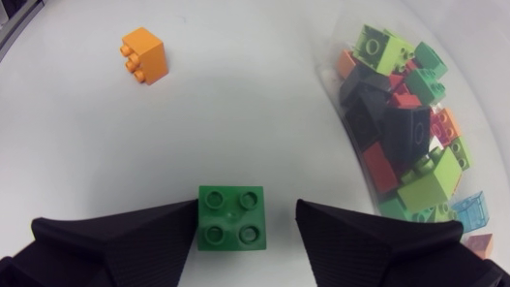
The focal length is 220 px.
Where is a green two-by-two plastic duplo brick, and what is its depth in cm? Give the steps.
Position in the image: (231, 217)
Edges: (198, 218), (264, 218)
Size in the image = 264 - 198 = 66 px
True size ≈ 3.1 cm
Distance = focal length × true size / size in the image = 220 × 3.1 / 66 = 10.3 cm
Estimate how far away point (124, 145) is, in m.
0.124
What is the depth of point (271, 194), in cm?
12.6
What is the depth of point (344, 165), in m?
0.142
